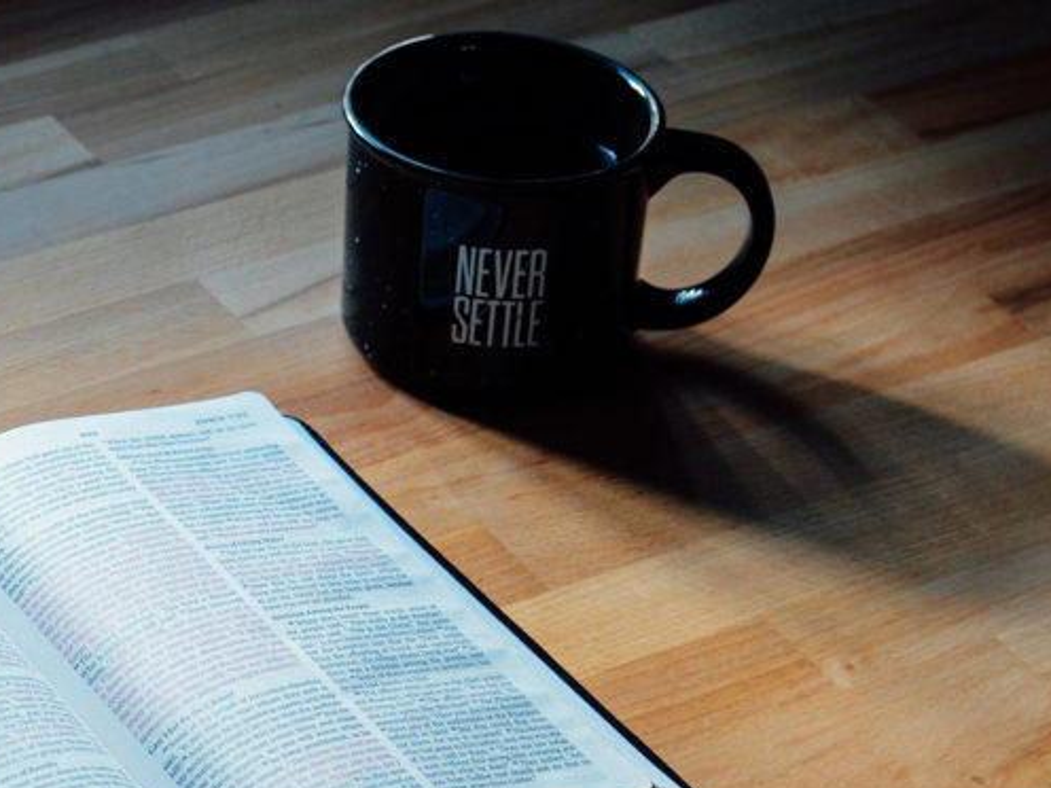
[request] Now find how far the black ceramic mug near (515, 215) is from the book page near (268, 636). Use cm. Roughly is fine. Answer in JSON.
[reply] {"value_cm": 15}
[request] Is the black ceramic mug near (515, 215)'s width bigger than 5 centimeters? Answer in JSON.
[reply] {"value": true}
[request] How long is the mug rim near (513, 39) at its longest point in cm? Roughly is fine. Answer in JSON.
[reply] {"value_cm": 9}
